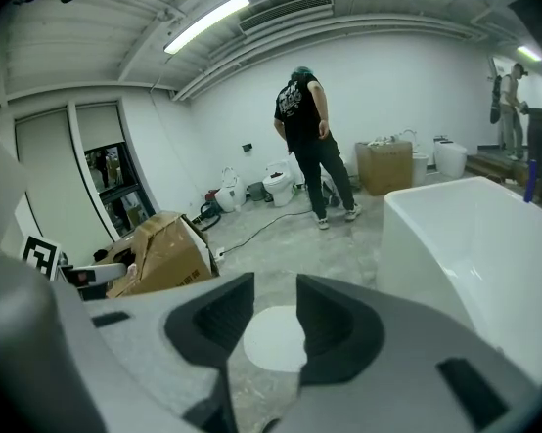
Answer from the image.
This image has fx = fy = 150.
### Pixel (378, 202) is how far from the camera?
Approx. 1.5 meters

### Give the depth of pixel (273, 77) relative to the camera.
Approx. 1.9 meters

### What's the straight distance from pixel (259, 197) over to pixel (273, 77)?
Approx. 2.2 meters

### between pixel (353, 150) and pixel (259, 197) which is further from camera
Pixel (259, 197)

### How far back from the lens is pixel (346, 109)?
Approx. 1.9 meters

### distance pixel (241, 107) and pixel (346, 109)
Approx. 1.9 meters

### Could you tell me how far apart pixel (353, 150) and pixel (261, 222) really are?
Approx. 2.0 meters

